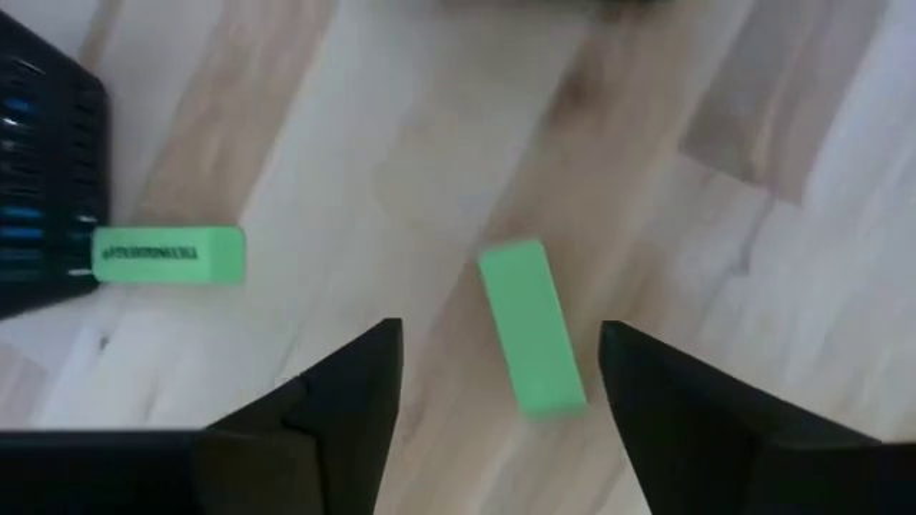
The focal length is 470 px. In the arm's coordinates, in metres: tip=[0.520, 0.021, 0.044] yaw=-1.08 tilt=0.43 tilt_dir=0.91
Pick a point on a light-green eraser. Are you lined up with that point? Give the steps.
Light-green eraser: at (533, 334)
Where the gripper would land: (513, 321)
Offset right in the picture ≈ 0.006 m
Offset up in the picture ≈ -0.004 m
Picture right, in the arm's axes = (cos(yaw), sin(yaw)) = (cos(-1.08), sin(-1.08)) = (0.471, -0.882)
Picture up, in the arm's axes = (-sin(yaw), cos(yaw)) = (0.882, 0.471)
Move = offset right × picture right + offset up × picture up = 0.006 × (0.471, -0.882) + (-0.004) × (0.882, 0.471) = (-0.001, -0.007) m
Goal = tip + move = (0.520, 0.021) + (-0.001, -0.007) = (0.519, 0.014) m
Distance to move = √((-0.001)² + (-0.007)²) = 0.007 m
Lined up (within 0.02 m)? 0.007 < 0.02, so yes
